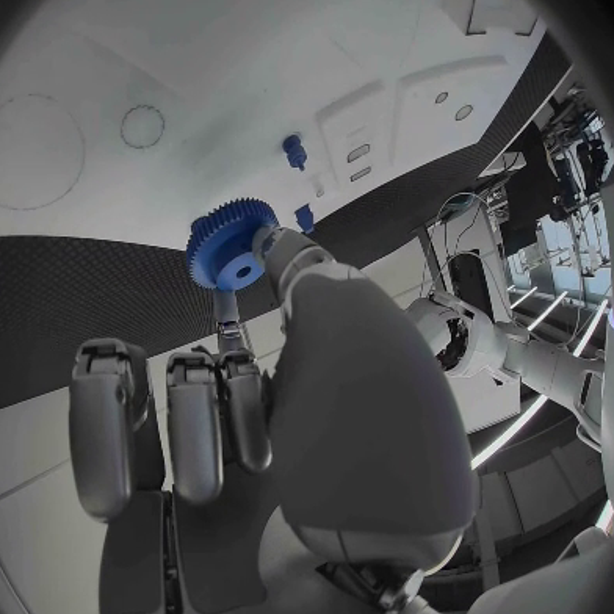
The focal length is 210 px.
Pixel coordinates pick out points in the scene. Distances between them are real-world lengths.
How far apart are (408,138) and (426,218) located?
623 millimetres

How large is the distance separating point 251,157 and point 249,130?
2.4cm

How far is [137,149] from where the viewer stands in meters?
0.087

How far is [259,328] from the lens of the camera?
4.517 feet

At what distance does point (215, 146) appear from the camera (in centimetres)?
12.2

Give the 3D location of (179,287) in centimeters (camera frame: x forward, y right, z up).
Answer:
(29.7, -20.0, 2.8)

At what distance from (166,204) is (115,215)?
4.2 cm

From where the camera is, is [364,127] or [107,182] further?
[364,127]

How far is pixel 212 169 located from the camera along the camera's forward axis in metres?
0.139

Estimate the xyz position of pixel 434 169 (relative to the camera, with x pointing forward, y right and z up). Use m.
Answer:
(0.311, 0.223, 0.192)

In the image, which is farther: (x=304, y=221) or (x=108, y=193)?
(x=304, y=221)

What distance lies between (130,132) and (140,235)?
0.308ft

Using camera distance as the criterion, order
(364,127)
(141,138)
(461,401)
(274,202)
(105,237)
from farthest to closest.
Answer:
(461,401), (274,202), (364,127), (105,237), (141,138)

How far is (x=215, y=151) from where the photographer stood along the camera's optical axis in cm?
12.5

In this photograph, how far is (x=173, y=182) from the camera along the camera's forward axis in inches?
4.97

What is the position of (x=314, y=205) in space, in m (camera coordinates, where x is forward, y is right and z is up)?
(0.268, 0.011, 0.105)

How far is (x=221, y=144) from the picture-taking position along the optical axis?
12.3 cm

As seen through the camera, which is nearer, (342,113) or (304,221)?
(342,113)

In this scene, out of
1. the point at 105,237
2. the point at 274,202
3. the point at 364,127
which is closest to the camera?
the point at 105,237

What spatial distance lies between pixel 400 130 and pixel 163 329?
0.545m

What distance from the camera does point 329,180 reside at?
0.226 m

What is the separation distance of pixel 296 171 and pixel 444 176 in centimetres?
34.5

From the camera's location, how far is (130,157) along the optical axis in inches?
3.45
